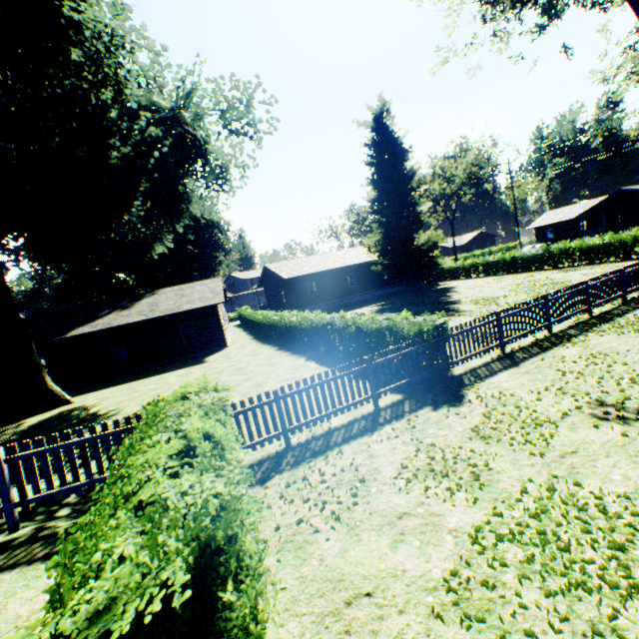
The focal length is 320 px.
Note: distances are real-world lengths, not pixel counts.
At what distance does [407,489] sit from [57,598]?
448 cm

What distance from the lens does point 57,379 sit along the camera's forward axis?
74.1ft

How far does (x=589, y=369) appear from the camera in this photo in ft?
25.9

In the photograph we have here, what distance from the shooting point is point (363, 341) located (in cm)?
1202

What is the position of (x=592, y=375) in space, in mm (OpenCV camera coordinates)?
(6407, 1324, 7496)

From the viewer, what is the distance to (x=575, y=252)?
2717 centimetres

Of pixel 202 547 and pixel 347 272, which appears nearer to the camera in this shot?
pixel 202 547

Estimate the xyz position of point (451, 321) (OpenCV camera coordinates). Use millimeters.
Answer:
(6871, 130, 16594)

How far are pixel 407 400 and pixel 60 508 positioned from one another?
801 centimetres

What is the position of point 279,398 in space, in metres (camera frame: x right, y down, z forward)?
(-0.93, 1.82, 7.34)

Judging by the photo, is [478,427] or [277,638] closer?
[277,638]

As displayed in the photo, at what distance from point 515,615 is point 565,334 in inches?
404

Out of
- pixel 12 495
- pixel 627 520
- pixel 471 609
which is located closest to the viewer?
pixel 471 609

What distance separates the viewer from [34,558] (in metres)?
4.91

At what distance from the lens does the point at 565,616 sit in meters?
2.99

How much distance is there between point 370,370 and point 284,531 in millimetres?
4365

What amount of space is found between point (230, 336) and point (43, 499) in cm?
2510

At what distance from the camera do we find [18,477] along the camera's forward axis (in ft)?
18.3

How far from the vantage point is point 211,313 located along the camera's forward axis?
24812 millimetres

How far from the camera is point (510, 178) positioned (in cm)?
3481

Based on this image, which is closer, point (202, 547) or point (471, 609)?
point (202, 547)

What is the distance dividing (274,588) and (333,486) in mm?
2326

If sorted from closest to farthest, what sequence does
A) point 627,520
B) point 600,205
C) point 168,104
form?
point 627,520 < point 168,104 < point 600,205
